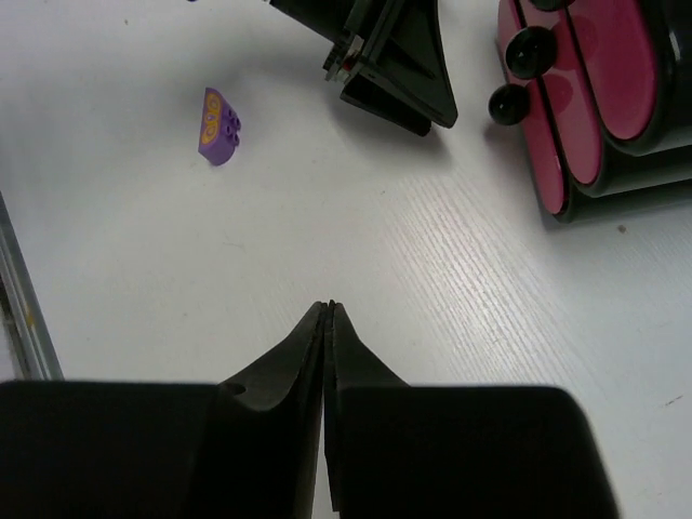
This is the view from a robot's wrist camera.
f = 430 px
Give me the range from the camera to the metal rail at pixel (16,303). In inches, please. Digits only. 16.5
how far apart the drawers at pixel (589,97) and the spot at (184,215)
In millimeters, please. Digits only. 337
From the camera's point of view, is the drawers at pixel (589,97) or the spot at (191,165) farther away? spot at (191,165)
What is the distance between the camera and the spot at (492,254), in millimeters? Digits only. 337
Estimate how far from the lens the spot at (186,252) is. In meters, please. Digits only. 0.393
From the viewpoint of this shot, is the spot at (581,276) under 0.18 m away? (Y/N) N
